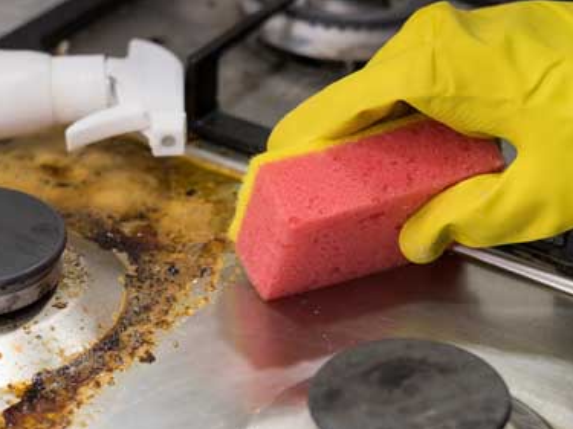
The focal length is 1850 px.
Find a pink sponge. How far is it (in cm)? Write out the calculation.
Position in the image: (350, 205)
Endpoints: (243, 260), (491, 141)
Span in pixels = sqrt((491 - 243)^2 + (260 - 141)^2) = 275 px
Physical span ≈ 10.0 cm
Distance from the camera = focal length * physical span / span in pixels = 1850 * 10.0 / 275 = 67.3 cm
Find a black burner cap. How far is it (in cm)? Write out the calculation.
Position in the image: (410, 402)
Endpoints: (309, 396), (509, 409)
Span in pixels = sqrt((509 - 309)^2 + (409 - 396)^2) = 200 px
Physical span ≈ 6.4 cm
Distance from the camera = focal length * physical span / span in pixels = 1850 * 6.4 / 200 = 59.2 cm
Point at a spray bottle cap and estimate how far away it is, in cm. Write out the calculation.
Position in the image: (129, 98)
Endpoints: (54, 90), (184, 104)
Span in pixels = sqrt((184 - 54)^2 + (104 - 90)^2) = 131 px
Physical span ≈ 5.3 cm
Distance from the camera = focal length * physical span / span in pixels = 1850 * 5.3 / 131 = 74.8 cm
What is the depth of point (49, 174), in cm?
75.5
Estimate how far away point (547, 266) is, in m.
0.71
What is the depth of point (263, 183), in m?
0.67
